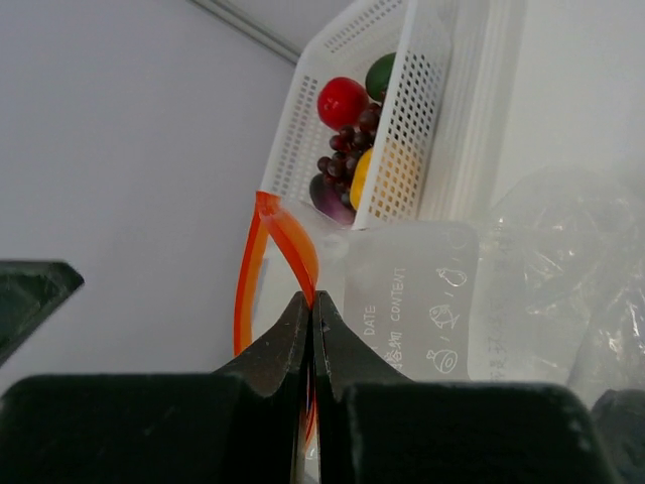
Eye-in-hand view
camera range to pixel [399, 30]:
52.9 centimetres
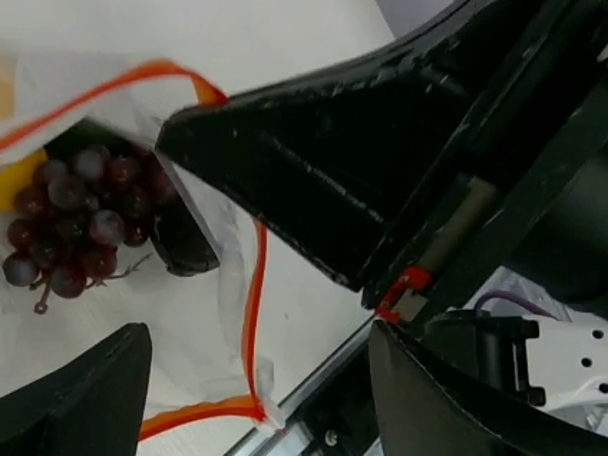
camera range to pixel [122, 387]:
11.6 centimetres
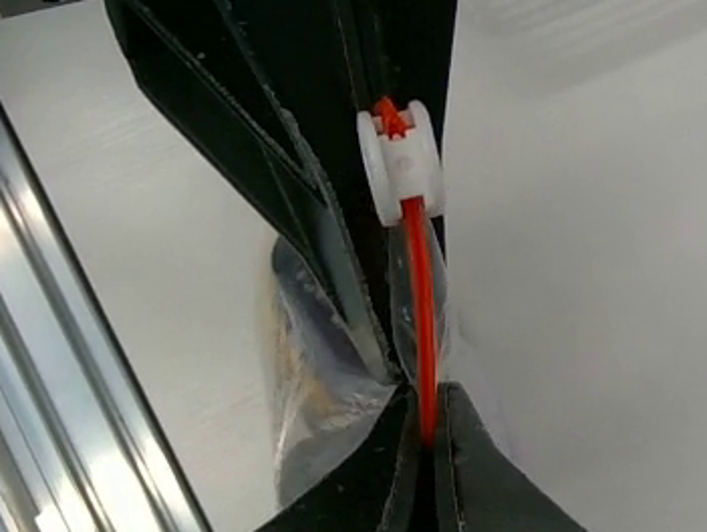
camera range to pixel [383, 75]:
11.7 centimetres
